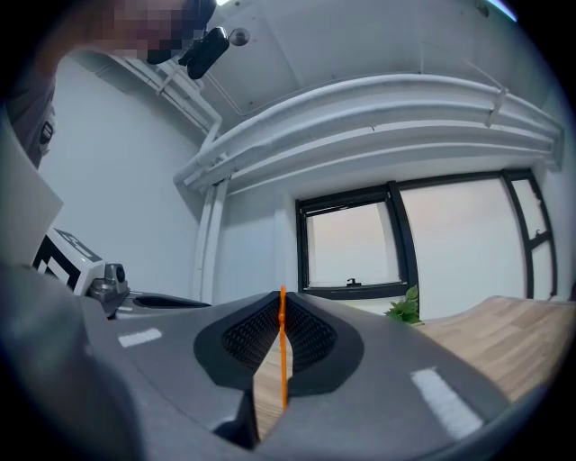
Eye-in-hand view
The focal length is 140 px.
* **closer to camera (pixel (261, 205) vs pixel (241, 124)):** Pixel (241, 124)
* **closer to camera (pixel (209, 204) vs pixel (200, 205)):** Pixel (209, 204)
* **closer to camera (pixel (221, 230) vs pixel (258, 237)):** Pixel (258, 237)
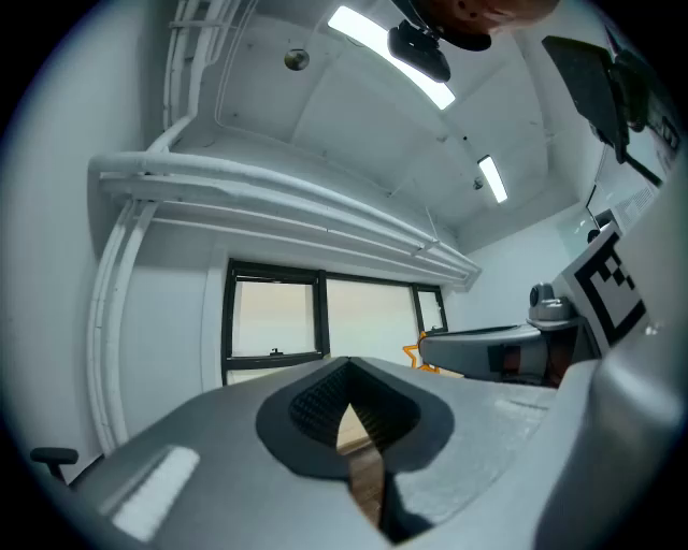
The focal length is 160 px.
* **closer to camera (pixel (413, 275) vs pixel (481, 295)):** Pixel (413, 275)
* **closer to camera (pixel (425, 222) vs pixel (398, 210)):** Pixel (398, 210)
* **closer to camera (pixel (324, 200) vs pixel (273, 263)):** Pixel (324, 200)
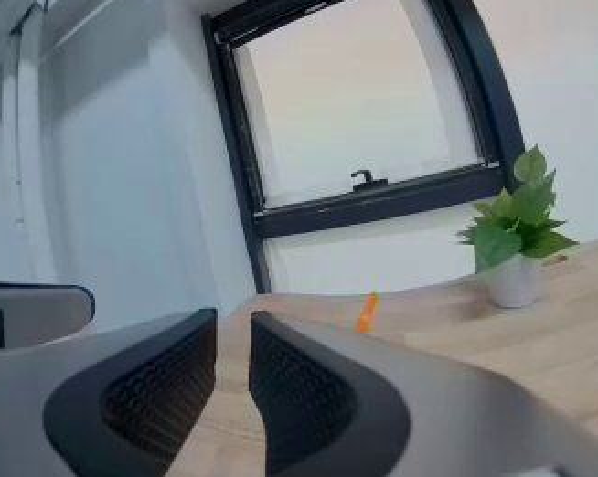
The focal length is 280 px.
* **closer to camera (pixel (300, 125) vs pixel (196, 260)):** Pixel (196, 260)
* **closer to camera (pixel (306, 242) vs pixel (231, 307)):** Pixel (231, 307)
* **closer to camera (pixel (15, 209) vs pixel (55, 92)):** Pixel (15, 209)
